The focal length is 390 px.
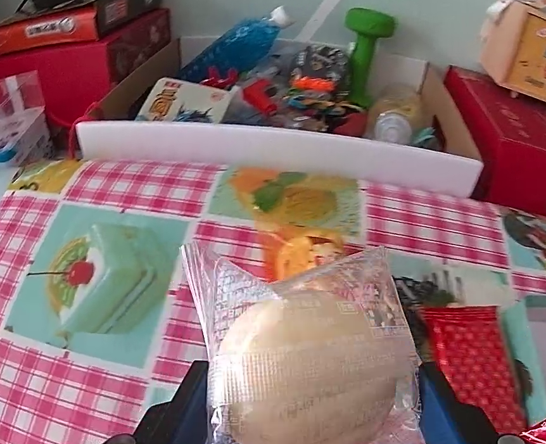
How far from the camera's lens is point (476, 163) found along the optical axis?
33.2 cm

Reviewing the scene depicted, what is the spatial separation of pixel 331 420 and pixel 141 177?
10.79 inches

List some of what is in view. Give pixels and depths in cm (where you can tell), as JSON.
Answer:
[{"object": "flat red packet", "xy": [467, 362], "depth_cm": 21.0}, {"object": "white foam strip", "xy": [277, 147], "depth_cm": 35.1}, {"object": "green dumbbell", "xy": [367, 49], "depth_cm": 52.9}, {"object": "clear-wrapped round bun", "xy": [310, 382]}]

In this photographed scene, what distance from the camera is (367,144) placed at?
341 mm

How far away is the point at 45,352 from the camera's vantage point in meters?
0.22

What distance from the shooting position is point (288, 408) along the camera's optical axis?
0.305ft

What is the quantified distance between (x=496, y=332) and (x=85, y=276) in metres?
0.29

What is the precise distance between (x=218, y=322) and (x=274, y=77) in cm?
48.7

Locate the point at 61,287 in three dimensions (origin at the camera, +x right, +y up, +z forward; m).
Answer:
(-0.152, -0.042, 0.247)

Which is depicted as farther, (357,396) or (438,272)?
(438,272)

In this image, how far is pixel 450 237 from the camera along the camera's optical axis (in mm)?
293

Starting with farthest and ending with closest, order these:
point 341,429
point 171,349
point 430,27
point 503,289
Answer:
point 430,27
point 503,289
point 171,349
point 341,429

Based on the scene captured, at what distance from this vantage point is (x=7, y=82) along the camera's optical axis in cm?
43.7

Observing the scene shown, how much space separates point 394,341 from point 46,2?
0.60 metres

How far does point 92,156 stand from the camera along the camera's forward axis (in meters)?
0.39

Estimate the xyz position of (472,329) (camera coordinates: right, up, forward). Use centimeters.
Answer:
(13.2, -6.9, 22.7)

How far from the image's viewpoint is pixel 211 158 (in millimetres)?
362

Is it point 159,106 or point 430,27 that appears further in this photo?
point 430,27
